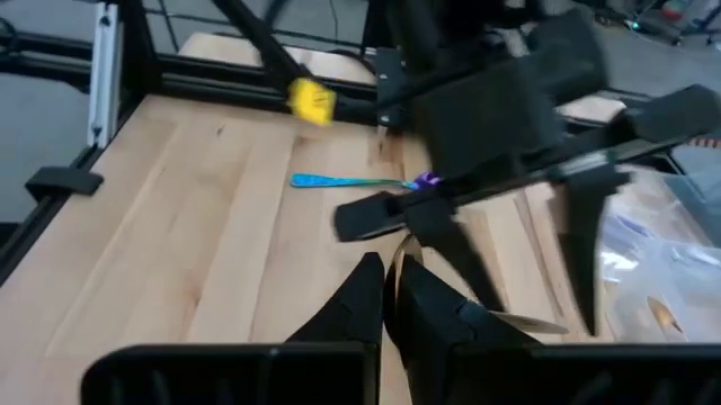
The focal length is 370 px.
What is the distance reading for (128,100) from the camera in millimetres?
441

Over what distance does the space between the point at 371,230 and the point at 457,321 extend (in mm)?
131

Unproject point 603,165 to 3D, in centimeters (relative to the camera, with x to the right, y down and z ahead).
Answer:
(10.9, -1.7, 16.1)

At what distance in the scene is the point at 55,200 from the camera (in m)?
0.339

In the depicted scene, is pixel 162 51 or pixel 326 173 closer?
pixel 326 173

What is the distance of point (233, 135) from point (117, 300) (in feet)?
0.728

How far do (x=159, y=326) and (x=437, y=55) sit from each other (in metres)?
0.275

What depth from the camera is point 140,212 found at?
34.6cm

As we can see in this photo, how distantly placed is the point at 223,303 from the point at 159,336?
0.168 ft

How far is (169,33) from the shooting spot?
489mm

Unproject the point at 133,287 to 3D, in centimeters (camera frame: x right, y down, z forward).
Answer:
(-18.4, 6.8, 29.7)

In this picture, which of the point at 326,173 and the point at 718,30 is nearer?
the point at 326,173

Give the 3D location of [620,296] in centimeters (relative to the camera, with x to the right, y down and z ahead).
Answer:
(25.1, 8.8, 34.6)

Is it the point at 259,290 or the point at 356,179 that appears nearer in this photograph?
the point at 259,290

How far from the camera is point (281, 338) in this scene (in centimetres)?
29.0

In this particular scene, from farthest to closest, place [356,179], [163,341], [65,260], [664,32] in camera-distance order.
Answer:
[664,32] > [356,179] > [65,260] > [163,341]

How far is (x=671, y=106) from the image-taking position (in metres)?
0.154

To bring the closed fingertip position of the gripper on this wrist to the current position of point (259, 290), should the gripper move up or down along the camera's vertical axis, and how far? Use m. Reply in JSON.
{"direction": "down", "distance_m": 0.056}

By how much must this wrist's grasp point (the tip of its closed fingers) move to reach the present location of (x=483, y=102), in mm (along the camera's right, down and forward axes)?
(39, -59, 35)

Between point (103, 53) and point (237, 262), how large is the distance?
0.900ft

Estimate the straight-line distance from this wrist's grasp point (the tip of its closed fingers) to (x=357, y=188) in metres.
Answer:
0.305

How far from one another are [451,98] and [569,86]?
5.2 cm

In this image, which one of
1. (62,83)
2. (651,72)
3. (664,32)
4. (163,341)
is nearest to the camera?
(163,341)

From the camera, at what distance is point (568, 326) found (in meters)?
0.338

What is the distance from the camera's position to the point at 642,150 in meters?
0.158

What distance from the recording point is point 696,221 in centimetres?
45.9

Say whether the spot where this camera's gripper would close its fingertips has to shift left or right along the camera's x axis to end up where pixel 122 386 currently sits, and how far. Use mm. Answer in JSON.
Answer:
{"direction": "left", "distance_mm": 34}
